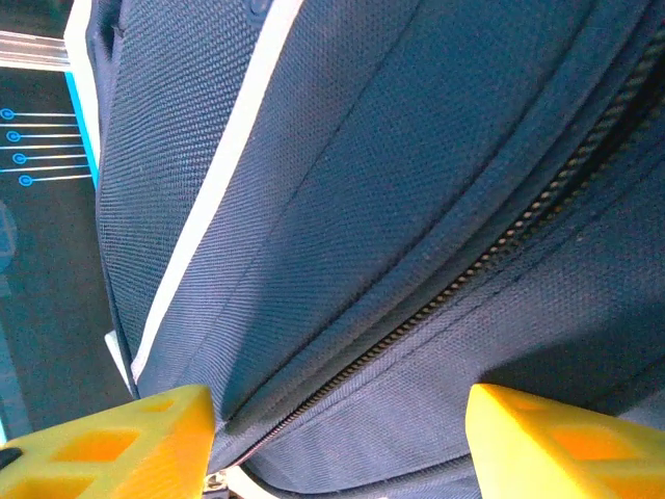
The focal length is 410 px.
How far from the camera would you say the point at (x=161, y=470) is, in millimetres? 68 millimetres
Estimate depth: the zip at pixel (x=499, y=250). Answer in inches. 2.8 inches
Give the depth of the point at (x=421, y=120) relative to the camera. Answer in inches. 2.8 inches
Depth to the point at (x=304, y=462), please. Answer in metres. 0.132 metres
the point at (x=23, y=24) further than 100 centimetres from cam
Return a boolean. False
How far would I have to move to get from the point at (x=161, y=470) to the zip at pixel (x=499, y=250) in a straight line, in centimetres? 7.0 centimetres
